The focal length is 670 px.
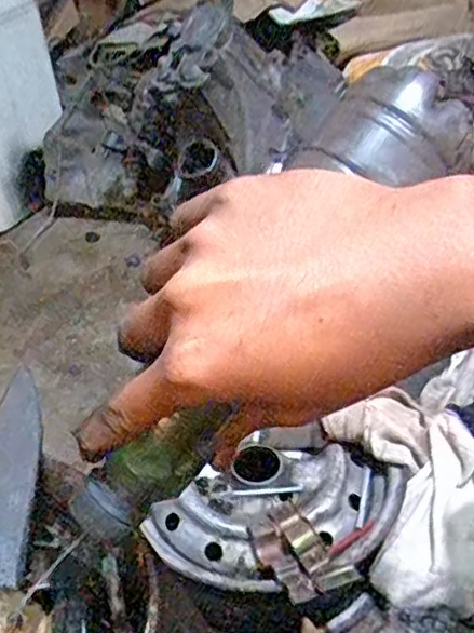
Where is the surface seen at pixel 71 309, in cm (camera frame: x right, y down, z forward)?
(-33.0, -1.4, 131.3)

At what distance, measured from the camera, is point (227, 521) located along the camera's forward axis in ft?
2.526

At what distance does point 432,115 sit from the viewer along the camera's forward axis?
0.276 metres

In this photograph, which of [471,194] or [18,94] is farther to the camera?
[18,94]

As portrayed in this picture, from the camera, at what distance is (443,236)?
22.5 cm

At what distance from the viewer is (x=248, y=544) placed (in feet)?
2.484

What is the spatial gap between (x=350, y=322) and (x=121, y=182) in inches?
52.83

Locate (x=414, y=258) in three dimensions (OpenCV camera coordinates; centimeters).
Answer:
(5.8, -1.9, 22.4)

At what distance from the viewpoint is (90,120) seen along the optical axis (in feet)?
5.197

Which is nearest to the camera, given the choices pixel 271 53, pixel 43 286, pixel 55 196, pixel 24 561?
pixel 24 561

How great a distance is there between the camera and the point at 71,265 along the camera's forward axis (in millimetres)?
1425

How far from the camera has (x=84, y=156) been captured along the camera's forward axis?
1.564 metres

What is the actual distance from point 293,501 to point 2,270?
93.6 cm

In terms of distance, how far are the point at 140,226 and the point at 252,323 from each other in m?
1.294

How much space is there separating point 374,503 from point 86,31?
1.422 m

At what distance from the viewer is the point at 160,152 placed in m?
1.306

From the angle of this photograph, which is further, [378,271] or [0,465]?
[0,465]

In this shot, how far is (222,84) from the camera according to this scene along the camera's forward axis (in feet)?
3.908

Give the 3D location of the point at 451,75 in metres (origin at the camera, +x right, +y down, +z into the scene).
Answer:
(0.408, -0.459, 1.317)

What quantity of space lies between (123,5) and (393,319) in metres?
1.678

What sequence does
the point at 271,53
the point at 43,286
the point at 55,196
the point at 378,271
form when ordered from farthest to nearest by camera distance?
1. the point at 55,196
2. the point at 43,286
3. the point at 271,53
4. the point at 378,271

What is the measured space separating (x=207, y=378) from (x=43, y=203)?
1.429 m

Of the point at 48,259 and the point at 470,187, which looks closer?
the point at 470,187
